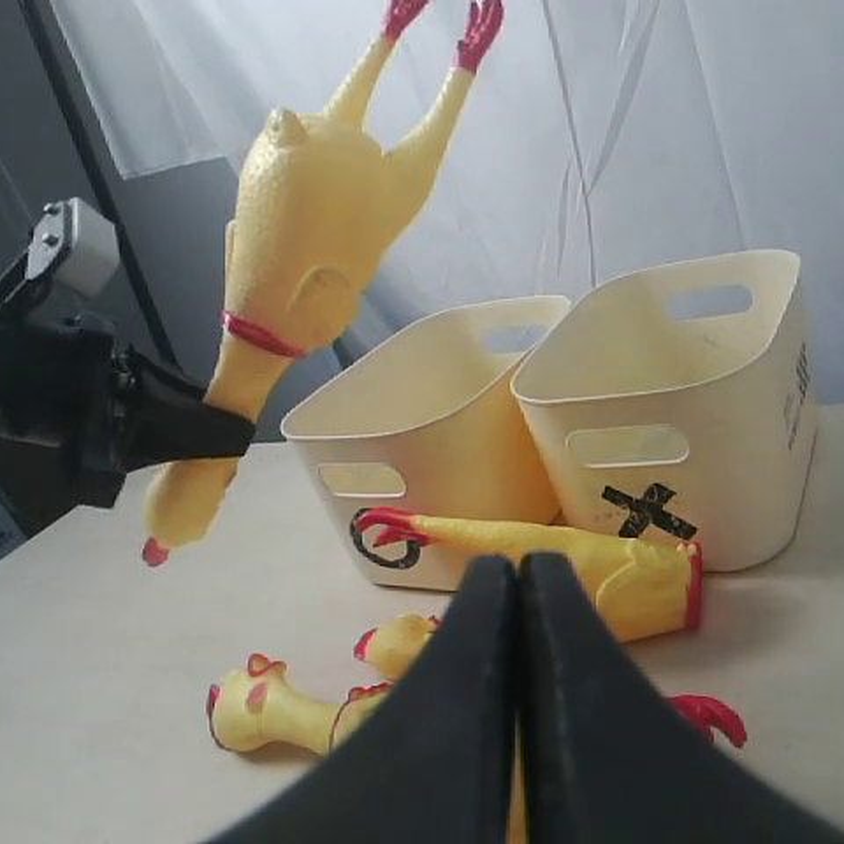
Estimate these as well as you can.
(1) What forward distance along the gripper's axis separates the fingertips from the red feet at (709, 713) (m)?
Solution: 0.21 m
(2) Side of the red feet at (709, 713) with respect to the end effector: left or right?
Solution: right
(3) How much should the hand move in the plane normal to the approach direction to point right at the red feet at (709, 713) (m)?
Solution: 0.09 m right / 0.20 m down
